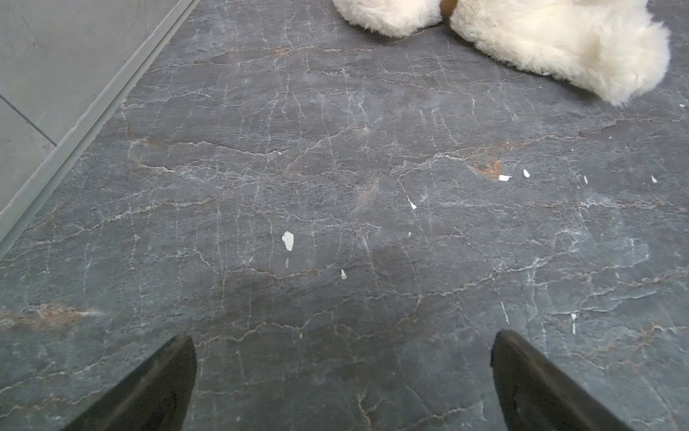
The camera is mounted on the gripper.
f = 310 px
How far back from the lens is the white plush dog @ (522, 5)?
about 18 cm
Which of these two is further from the camera: pixel (189, 285), pixel (234, 42)?
pixel (234, 42)
Pixel (389, 238): how much farther than pixel (509, 370)?
about 7 cm
Is pixel (638, 346) further away from the camera than pixel (637, 84)? (Y/N)
N
Pixel (171, 156) closer than 11 cm to the lens? (Y/N)
N
